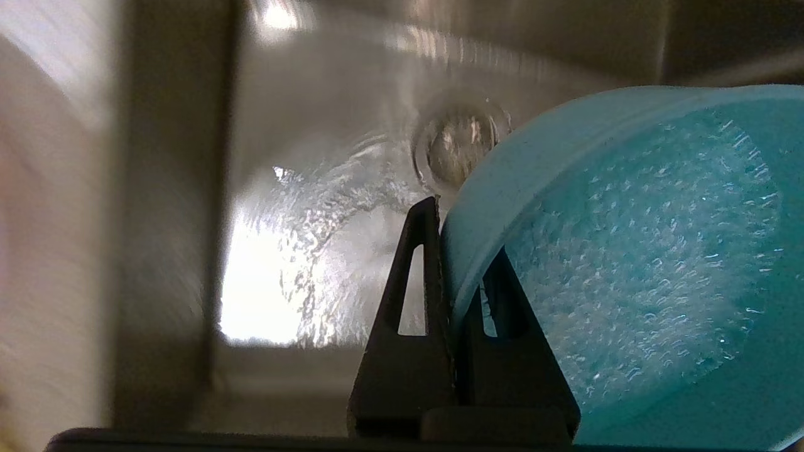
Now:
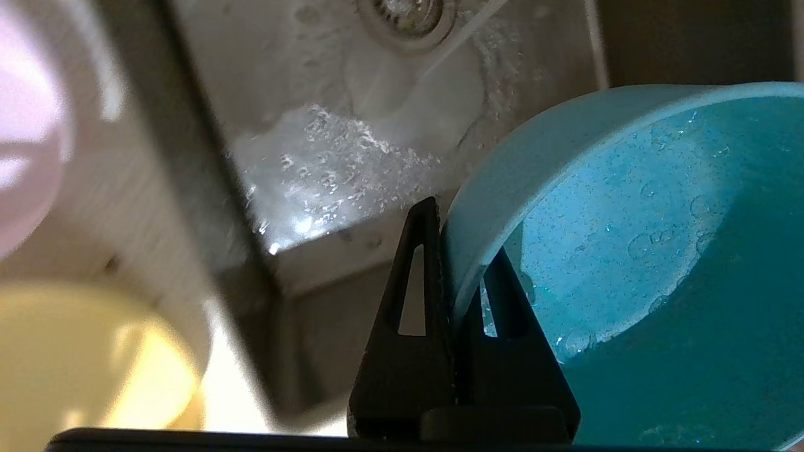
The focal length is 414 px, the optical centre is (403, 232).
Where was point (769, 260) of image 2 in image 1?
out of view
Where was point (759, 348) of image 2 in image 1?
out of view
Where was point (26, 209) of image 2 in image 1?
out of view
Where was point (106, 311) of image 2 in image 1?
out of view
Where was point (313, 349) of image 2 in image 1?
out of view
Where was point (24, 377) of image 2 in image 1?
out of view
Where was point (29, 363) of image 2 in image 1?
out of view
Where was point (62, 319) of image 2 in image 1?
out of view
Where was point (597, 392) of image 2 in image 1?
out of view
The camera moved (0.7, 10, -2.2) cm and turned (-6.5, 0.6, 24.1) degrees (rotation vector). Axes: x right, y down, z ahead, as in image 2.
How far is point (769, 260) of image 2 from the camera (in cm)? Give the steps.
Match in image 1: out of view, so can't triangulate
Estimated depth ~ 13.8 cm
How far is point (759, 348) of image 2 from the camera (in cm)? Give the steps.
Match in image 1: out of view, so can't triangulate
Estimated depth ~ 13.8 cm
